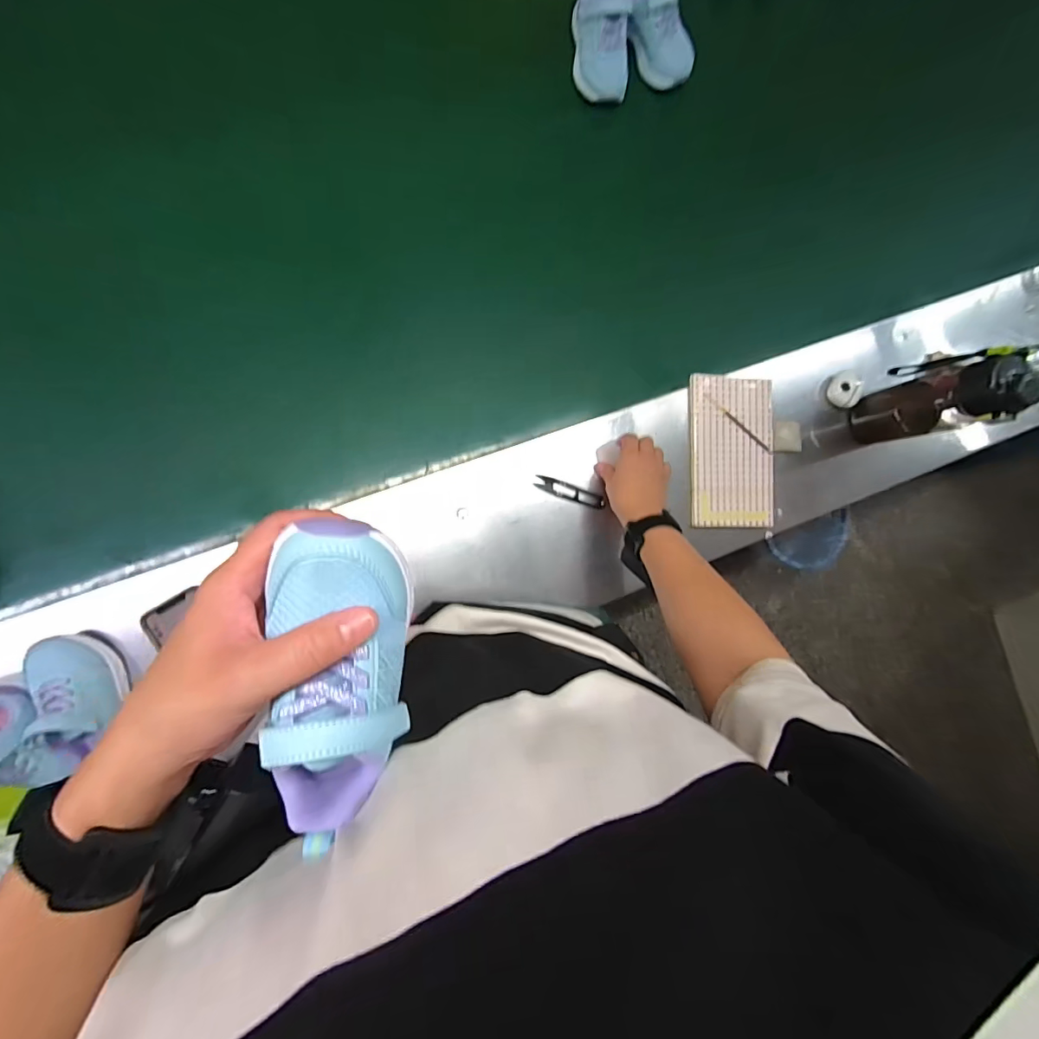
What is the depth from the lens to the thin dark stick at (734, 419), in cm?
68.1
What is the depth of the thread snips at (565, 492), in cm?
64.7
